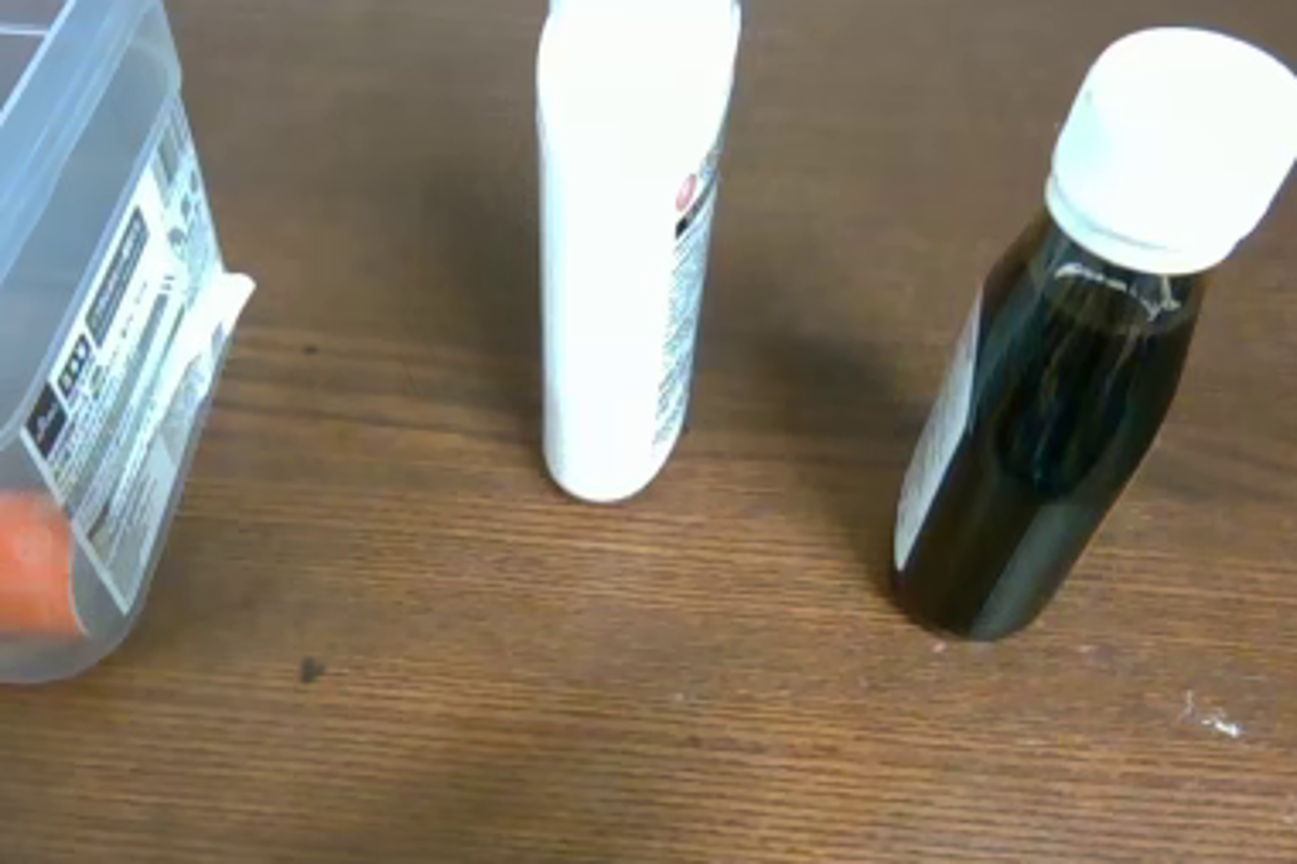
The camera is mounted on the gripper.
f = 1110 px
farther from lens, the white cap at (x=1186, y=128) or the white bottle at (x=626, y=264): the white bottle
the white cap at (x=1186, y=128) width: 3 cm
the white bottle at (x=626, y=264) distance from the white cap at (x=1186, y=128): 9 cm
